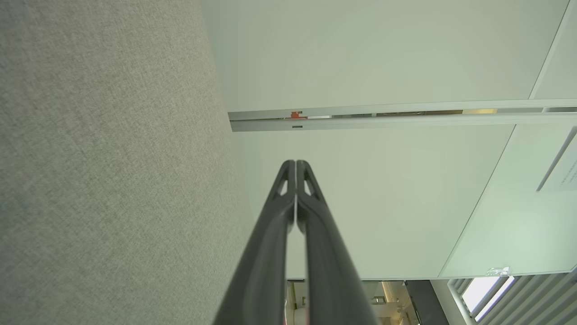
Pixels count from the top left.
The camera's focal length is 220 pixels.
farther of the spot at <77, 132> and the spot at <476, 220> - the spot at <476, 220>
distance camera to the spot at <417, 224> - 36 inches
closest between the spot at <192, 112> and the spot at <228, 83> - the spot at <192, 112>
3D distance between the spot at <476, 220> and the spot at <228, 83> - 43 inches
